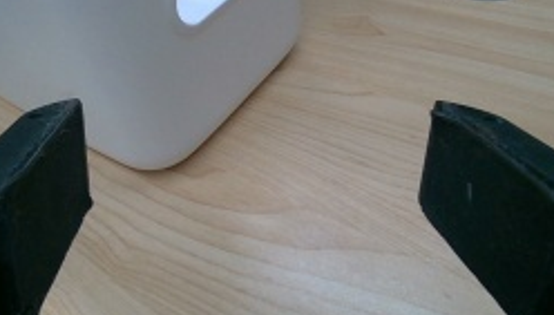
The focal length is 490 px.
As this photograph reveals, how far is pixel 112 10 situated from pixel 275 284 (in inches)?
5.74

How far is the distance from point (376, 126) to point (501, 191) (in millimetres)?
217

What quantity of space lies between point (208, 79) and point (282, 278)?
110 millimetres

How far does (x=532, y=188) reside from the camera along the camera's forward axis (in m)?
0.08

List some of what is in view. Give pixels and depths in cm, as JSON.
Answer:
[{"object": "bin", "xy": [112, 14], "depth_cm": 19.5}]

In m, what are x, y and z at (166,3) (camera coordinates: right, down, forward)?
(-0.050, -0.070, 0.212)

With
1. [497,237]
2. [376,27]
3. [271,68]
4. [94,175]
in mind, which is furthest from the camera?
[376,27]

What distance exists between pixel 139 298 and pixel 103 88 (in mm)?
104

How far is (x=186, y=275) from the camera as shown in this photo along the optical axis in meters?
0.24

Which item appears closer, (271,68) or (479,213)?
(479,213)

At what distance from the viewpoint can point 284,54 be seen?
331 mm

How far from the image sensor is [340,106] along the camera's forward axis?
0.31 m

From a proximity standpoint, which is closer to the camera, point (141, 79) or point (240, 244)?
point (141, 79)

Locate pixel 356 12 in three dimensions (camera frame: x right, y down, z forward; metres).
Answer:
(0.061, -0.113, 0.378)

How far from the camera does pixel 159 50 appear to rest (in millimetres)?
222

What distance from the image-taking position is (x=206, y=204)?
0.889ft

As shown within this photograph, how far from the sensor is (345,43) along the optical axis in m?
0.35

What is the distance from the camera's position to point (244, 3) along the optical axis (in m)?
0.26
